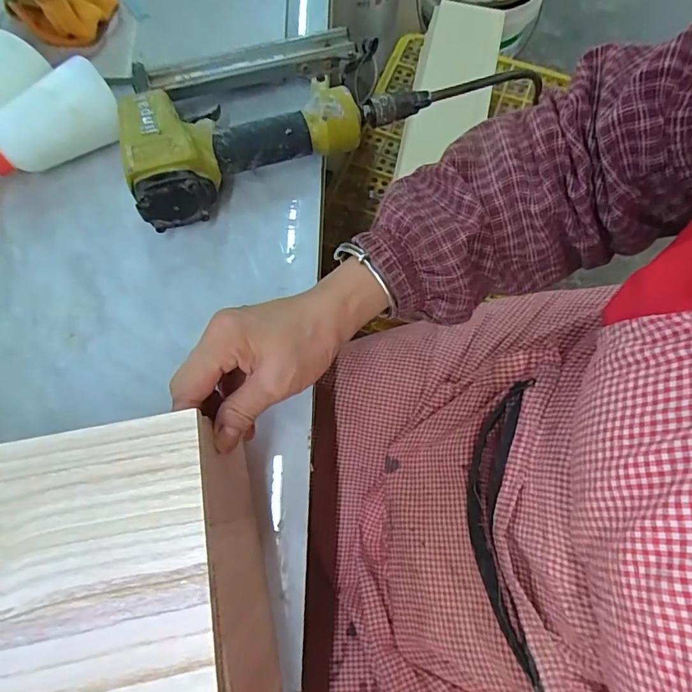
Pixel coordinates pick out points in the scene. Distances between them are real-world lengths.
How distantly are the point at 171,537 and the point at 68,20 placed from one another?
475mm

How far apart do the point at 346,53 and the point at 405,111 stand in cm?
7.9

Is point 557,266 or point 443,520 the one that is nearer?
point 557,266

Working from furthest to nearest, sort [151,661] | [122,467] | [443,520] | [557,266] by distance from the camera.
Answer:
[443,520]
[557,266]
[122,467]
[151,661]

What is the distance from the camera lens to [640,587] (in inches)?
6.81

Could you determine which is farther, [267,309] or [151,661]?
[267,309]

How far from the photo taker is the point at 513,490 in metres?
0.32

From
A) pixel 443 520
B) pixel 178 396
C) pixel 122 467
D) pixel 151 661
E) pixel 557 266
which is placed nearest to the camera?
pixel 151 661

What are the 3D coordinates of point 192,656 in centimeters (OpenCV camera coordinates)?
(-6.6, 13.3, 19.9)

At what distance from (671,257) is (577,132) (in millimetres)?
88

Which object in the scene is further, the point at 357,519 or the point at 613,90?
the point at 357,519

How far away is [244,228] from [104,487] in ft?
0.81

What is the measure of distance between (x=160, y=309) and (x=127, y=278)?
0.142 ft

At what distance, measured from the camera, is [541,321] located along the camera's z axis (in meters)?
0.42

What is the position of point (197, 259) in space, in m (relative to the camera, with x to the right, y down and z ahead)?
(-0.123, -0.072, 0.385)

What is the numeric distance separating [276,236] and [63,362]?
19.6 cm

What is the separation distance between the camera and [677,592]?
160 mm

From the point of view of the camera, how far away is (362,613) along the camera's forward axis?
404 millimetres

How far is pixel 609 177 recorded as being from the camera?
0.801 feet

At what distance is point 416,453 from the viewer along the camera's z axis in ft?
1.34

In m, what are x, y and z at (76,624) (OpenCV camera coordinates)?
(-0.118, 0.122, 0.203)

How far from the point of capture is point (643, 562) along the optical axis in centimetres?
17.3

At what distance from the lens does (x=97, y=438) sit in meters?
0.23
